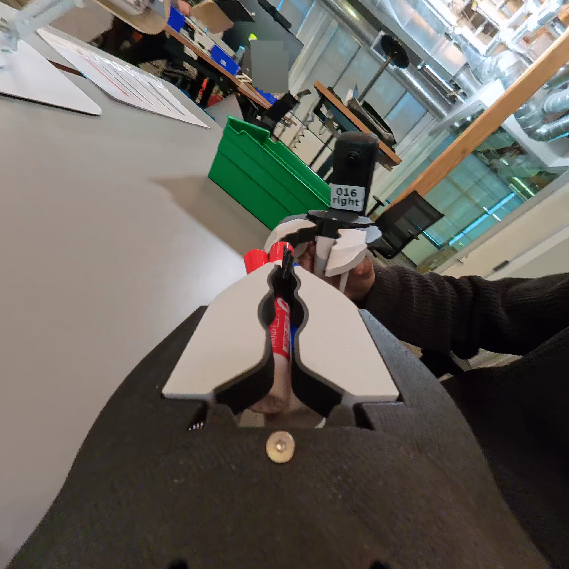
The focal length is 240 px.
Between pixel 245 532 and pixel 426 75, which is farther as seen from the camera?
pixel 426 75

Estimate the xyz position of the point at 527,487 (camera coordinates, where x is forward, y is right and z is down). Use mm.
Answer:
(212, 216, 180)

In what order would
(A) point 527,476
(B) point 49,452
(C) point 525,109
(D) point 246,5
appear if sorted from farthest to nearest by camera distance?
1. (D) point 246,5
2. (C) point 525,109
3. (A) point 527,476
4. (B) point 49,452

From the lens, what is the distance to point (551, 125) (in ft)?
9.11

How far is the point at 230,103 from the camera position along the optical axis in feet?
9.24

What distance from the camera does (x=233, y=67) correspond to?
8.227 feet

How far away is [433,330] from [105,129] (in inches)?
21.25

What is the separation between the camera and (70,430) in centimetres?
11.9

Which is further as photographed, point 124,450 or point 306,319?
point 306,319

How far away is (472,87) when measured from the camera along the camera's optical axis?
375.4 cm

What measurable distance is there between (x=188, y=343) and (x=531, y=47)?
4645 mm

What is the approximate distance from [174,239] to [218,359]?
0.23 meters

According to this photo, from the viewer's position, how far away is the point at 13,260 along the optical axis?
153 mm

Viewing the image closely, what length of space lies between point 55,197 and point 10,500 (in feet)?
0.70

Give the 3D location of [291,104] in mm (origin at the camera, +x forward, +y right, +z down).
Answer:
(3111, 91, -2346)

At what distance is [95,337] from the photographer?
153mm

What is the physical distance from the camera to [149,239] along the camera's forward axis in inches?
9.37

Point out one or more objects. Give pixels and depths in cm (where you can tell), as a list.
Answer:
- red caps (261, 257)
- black band (286, 261)
- green bin (265, 181): 40.1 cm
